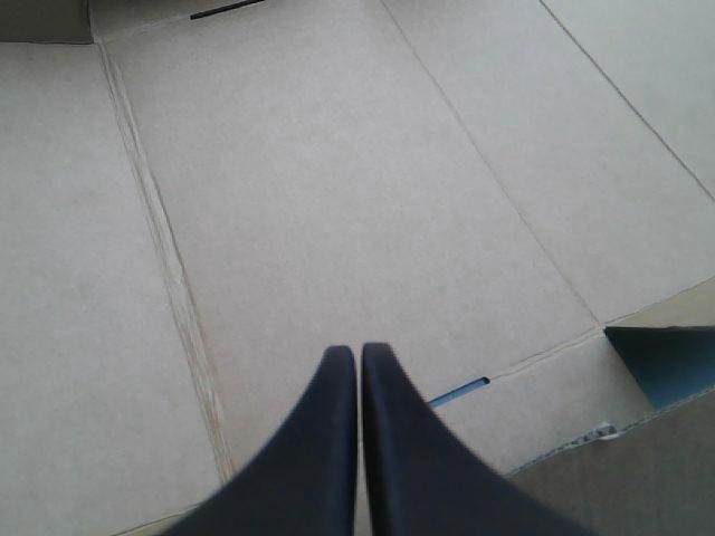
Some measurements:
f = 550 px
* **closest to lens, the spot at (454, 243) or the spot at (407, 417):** The spot at (407, 417)
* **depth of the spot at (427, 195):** 29.6 centimetres
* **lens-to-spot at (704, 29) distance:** 35.9 centimetres
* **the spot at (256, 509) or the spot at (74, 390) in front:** The spot at (256, 509)
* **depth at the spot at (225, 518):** 6.0 centimetres
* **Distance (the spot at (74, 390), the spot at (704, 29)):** 41.9 centimetres
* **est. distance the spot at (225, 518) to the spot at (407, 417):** 3.4 centimetres
